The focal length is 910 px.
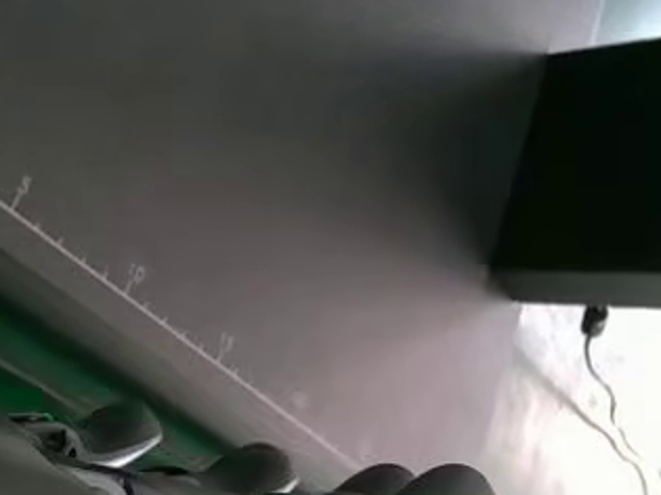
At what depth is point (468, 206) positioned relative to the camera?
1.527 feet

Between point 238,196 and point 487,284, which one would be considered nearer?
point 238,196

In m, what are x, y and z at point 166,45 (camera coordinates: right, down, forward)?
(-0.056, -0.069, 0.305)

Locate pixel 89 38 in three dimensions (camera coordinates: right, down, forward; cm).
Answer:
(-7.7, -6.6, 28.0)

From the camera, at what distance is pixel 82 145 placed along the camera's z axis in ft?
0.91

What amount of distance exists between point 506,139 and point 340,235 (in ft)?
0.52

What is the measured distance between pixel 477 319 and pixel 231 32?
21.3 centimetres

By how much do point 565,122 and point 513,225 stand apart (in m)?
0.07

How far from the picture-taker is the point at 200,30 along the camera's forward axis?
318 mm

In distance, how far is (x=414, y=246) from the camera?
42.6 centimetres

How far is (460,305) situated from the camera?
45.8cm

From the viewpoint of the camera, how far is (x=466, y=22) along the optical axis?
0.47 metres

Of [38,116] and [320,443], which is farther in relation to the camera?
[320,443]

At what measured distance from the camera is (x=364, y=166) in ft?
1.29

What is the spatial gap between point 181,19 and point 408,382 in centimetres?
20.0

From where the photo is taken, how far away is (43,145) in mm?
265

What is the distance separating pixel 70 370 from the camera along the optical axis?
30.0 centimetres

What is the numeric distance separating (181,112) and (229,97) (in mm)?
25

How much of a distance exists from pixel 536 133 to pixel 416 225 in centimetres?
12.5

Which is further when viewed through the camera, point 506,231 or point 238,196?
point 506,231

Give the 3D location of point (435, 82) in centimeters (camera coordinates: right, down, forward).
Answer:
(5.0, -8.0, 44.0)
